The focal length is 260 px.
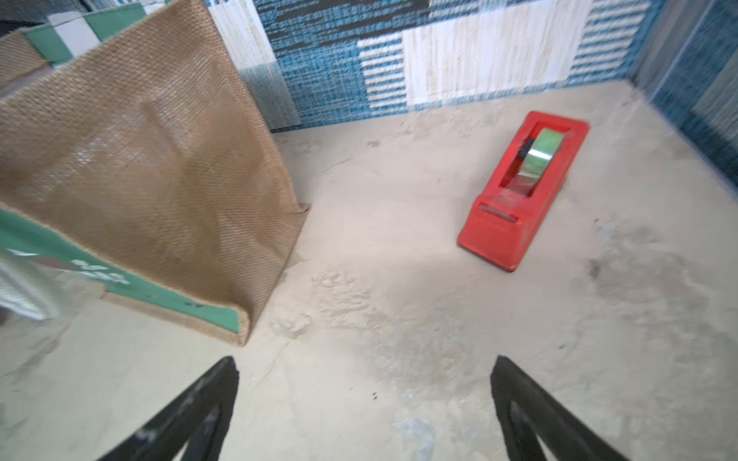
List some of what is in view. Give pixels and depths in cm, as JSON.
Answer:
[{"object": "red tape dispenser", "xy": [523, 191], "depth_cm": 24.8}]

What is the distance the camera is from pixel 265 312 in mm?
293

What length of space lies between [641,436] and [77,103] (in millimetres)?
413

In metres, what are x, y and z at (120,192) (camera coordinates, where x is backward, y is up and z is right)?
(-0.174, 0.022, -0.164)

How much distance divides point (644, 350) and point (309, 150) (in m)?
0.456

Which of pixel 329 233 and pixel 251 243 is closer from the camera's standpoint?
pixel 251 243

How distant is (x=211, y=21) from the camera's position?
0.683 feet

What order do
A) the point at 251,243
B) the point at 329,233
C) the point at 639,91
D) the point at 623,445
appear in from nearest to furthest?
the point at 623,445 < the point at 251,243 < the point at 329,233 < the point at 639,91

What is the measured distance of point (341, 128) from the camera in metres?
0.467

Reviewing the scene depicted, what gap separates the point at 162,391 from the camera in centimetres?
26.8

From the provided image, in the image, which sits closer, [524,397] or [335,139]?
[524,397]

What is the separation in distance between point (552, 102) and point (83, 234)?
20.96 inches

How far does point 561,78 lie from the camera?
0.417 metres

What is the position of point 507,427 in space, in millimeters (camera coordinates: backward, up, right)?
(-86, -62, 48)

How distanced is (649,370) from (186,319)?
17.43 inches

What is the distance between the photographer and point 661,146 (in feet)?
0.998

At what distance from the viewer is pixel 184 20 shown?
0.638 feet

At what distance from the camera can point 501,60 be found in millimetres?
407
